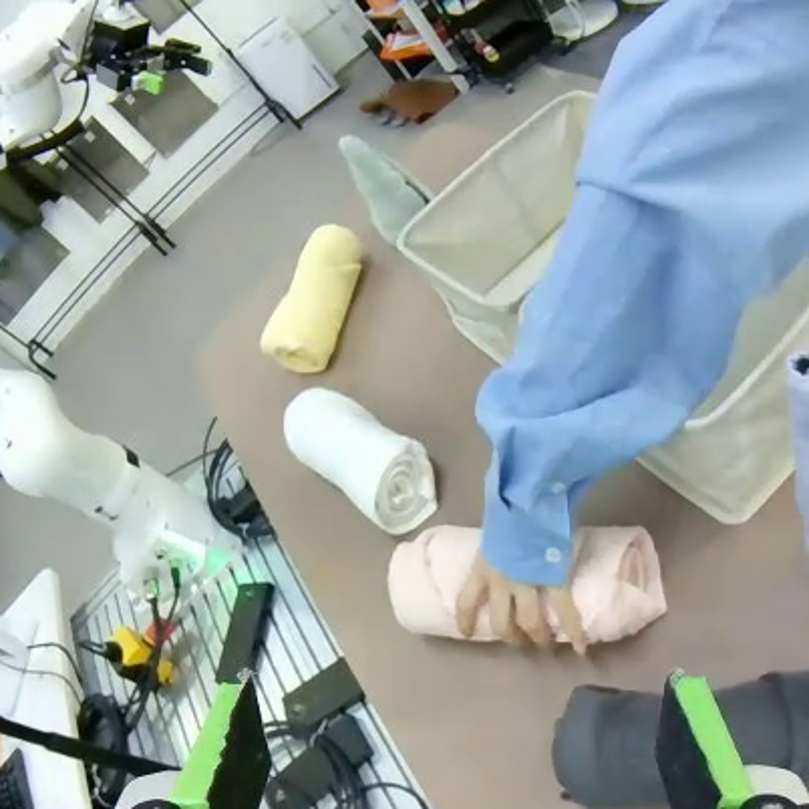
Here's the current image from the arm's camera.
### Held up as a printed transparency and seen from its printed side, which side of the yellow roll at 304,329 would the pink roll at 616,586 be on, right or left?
right

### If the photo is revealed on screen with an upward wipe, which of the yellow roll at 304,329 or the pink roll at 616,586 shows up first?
the pink roll

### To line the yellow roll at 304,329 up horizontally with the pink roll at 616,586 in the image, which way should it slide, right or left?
right

